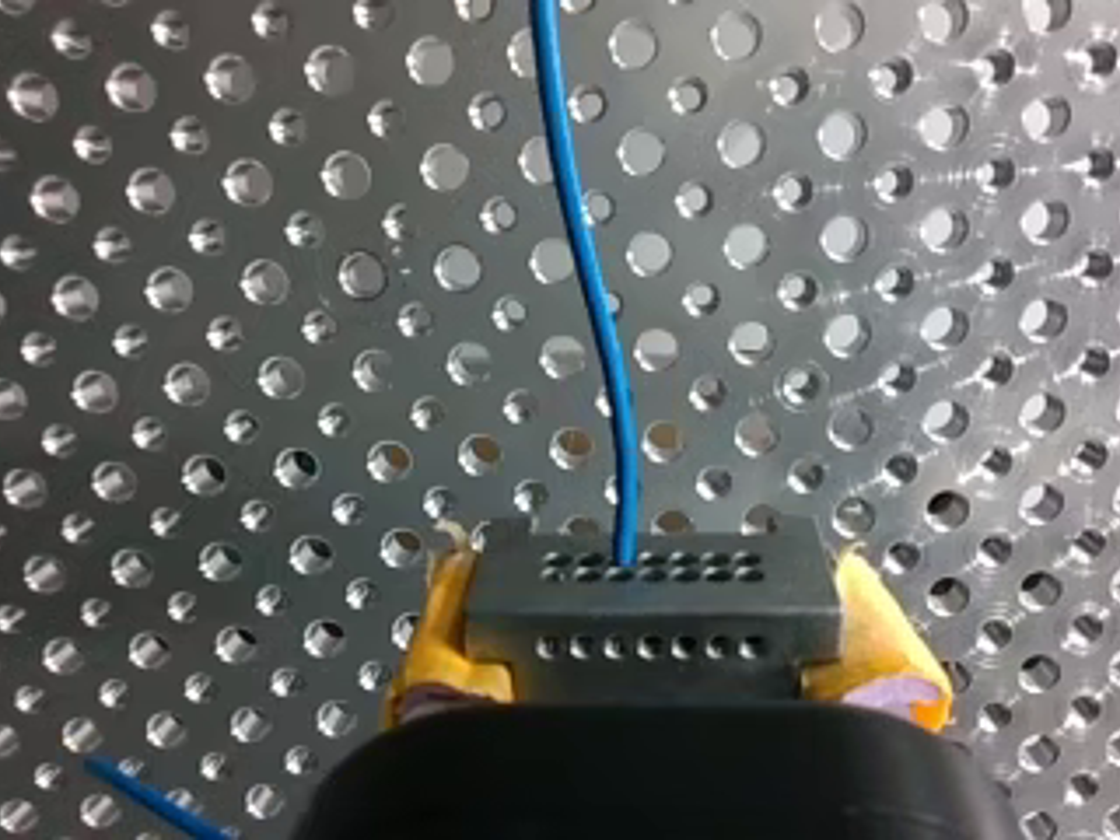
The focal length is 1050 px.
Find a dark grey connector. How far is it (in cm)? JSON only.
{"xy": [652, 579], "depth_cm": 12.4}
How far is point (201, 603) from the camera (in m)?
0.237
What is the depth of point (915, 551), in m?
0.234
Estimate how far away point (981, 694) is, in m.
0.241
